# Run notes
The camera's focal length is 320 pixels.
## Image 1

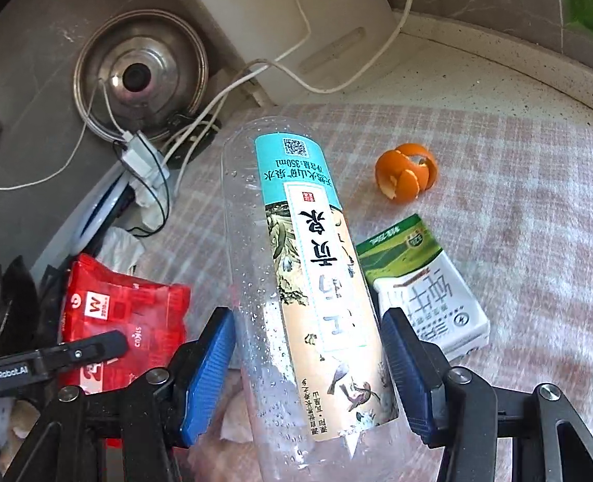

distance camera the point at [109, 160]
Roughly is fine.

26 in.

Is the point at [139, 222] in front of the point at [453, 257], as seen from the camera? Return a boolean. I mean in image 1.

False

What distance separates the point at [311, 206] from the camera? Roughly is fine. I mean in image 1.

5 in.

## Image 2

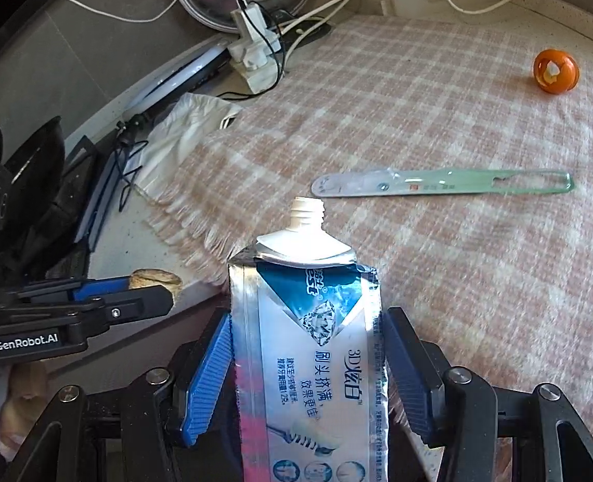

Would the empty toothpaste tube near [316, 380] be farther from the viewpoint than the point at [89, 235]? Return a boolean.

False

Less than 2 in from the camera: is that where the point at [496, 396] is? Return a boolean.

False

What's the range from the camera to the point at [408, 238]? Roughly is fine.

8 in.

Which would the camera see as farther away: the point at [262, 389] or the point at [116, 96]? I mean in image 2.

The point at [116, 96].

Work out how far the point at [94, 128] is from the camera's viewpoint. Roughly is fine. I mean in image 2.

24 in.

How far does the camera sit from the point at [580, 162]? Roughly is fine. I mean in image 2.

7 in.

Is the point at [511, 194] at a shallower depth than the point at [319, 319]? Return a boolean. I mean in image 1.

False

